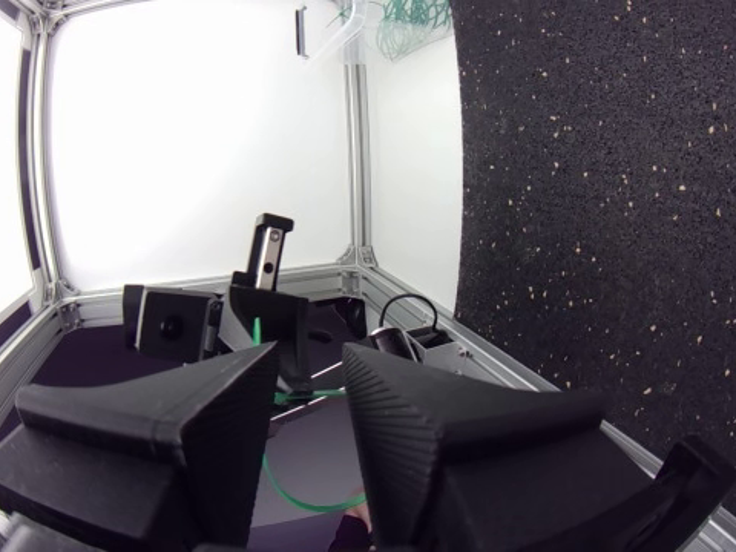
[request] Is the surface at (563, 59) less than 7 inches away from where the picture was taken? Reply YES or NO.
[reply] NO
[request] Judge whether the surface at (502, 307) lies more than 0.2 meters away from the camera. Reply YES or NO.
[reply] YES
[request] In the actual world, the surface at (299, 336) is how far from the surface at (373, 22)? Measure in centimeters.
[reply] They're about 40.1 centimeters apart.
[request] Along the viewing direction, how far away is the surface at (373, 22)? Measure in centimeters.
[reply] Looks like 36.2 centimeters.
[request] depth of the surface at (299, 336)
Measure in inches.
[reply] Approximately 7.5 inches.
